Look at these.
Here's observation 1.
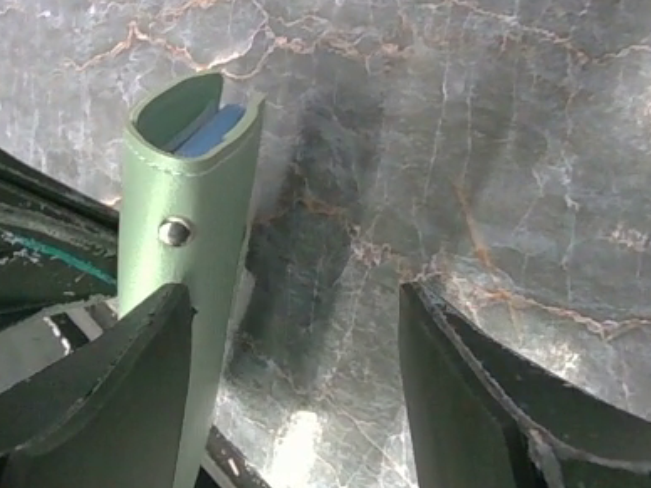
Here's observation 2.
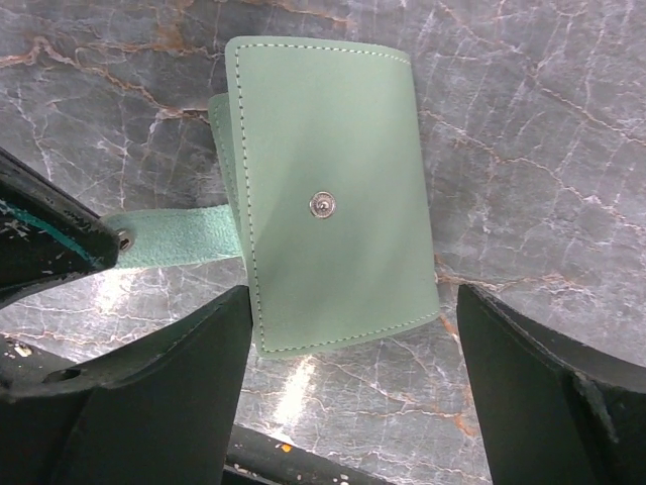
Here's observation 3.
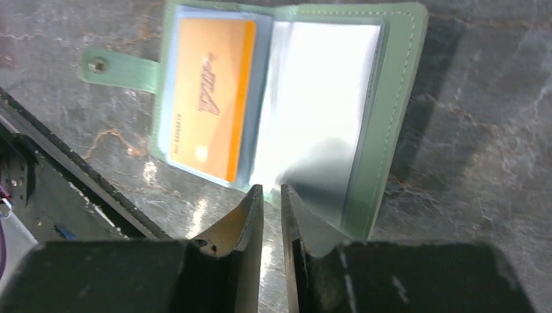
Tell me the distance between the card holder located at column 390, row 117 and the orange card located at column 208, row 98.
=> About 3.8 in
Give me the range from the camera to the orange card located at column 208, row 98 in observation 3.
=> About 6.3 in
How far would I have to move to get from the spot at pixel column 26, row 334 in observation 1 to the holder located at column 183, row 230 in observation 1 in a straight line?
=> About 9.8 in
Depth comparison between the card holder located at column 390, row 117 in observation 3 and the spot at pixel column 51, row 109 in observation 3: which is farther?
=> The spot at pixel column 51, row 109 in observation 3
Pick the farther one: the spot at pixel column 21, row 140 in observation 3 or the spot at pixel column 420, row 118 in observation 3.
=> The spot at pixel column 21, row 140 in observation 3
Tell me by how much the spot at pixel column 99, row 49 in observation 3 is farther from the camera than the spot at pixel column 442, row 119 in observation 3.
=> About 4.3 in
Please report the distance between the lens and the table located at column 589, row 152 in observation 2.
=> About 7.2 in
